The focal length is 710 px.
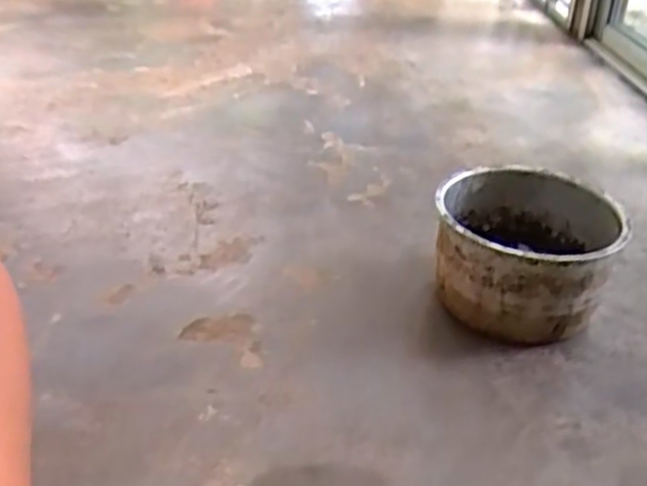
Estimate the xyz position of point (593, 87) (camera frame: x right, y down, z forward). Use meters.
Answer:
(0.597, -0.343, 1.556)

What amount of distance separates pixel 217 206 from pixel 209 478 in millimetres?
502

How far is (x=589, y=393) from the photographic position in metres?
0.755

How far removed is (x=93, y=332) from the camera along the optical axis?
0.837 meters

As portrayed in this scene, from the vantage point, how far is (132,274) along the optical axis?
0.951 m

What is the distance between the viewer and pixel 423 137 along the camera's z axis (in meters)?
1.333

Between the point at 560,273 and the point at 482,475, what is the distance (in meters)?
0.225

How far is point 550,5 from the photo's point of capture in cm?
196.8

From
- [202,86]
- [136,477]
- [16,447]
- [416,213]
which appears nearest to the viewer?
[16,447]

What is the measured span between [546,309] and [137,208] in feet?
2.005

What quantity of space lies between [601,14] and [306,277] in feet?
4.271

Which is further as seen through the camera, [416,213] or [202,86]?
[202,86]

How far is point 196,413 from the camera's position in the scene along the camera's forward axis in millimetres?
721

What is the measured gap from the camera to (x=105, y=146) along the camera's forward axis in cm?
124.9

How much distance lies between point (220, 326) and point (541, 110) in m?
0.890

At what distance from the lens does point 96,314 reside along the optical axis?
0.864 m

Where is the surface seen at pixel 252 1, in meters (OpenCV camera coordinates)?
(-0.215, -0.732, 2.124)

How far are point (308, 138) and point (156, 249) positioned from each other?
0.425m

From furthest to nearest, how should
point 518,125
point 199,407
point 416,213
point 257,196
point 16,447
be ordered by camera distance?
point 518,125
point 257,196
point 416,213
point 199,407
point 16,447

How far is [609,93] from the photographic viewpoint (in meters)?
1.518

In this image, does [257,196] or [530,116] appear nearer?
[257,196]

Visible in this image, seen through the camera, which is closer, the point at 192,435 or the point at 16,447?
the point at 16,447

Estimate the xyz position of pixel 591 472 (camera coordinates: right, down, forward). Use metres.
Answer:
(0.252, 0.215, 0.674)
